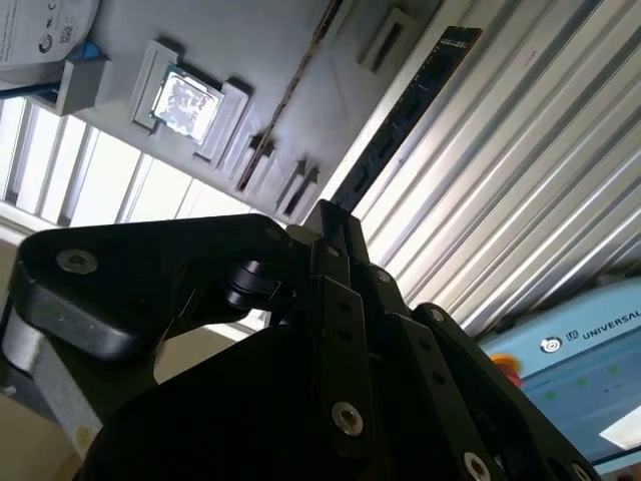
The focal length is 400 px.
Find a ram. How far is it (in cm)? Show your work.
Location: (406, 110)
Edge pixels: (339, 205), (465, 29)
Size in the image = √((465 − 339)² + (205 − 29)²) = 216 px
Physical size ≈ 7.8 cm
Distance from the camera = focal length × physical size / size in the image = 400 × 7.8 / 216 = 14.4 cm
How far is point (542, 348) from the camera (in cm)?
32.5
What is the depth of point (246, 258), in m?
0.101
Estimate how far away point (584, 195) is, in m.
0.296
